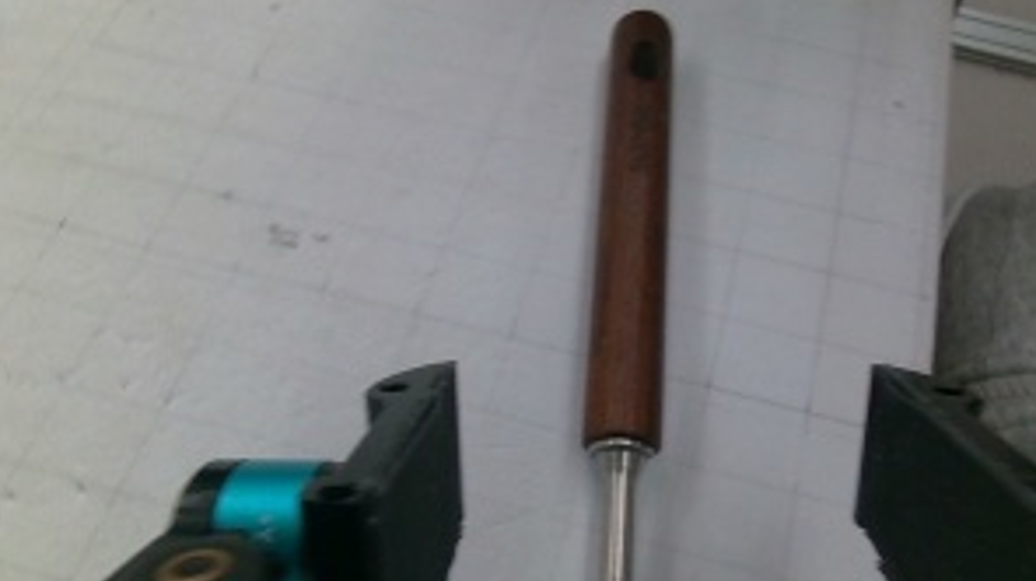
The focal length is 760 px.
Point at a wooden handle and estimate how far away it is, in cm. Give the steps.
Location: (628, 344)
Opposite edges: (600, 227), (663, 229)
Span in pixels = √((663 - 600)² + (229 - 227)²) = 63 px
Actual span ≈ 1.5 cm
Distance from the camera = focal length · actual span / span in pixels = 760 · 1.5 / 63 = 18.1 cm
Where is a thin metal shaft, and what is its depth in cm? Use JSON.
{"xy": [621, 456], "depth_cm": 16.5}
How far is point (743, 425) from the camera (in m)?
0.175
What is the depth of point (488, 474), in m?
0.168
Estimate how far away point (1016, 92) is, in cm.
103.6
